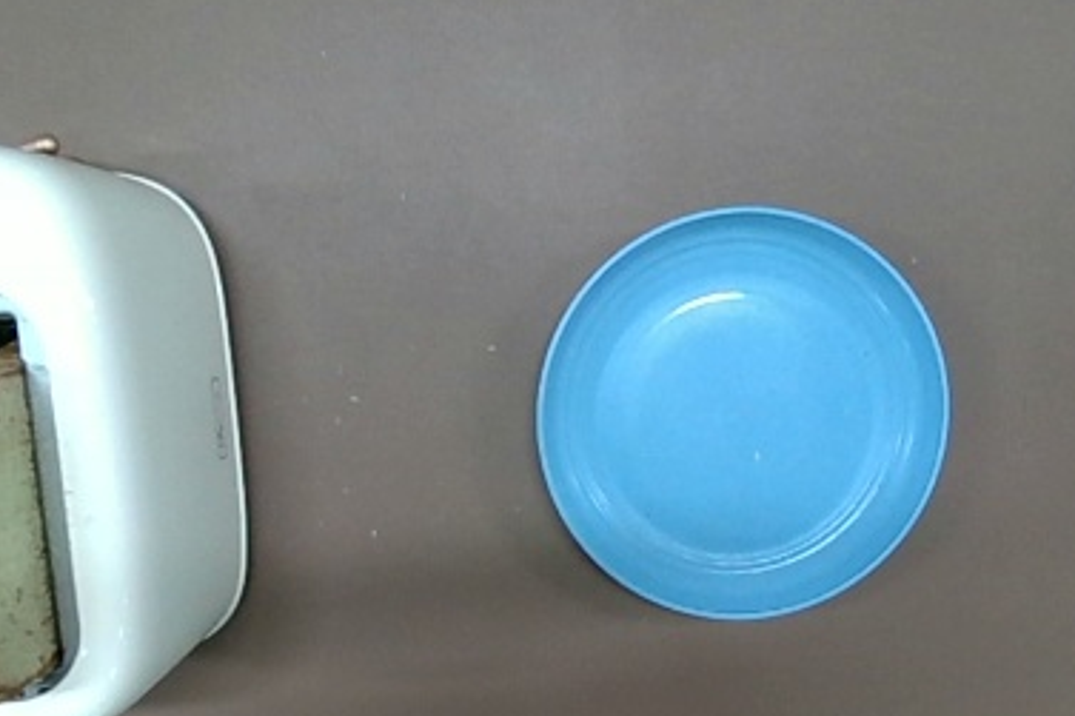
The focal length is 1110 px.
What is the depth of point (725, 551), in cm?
55.6
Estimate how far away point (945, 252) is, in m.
0.542
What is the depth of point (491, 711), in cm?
57.5
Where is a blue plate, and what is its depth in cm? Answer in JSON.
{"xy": [742, 392], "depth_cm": 54.6}
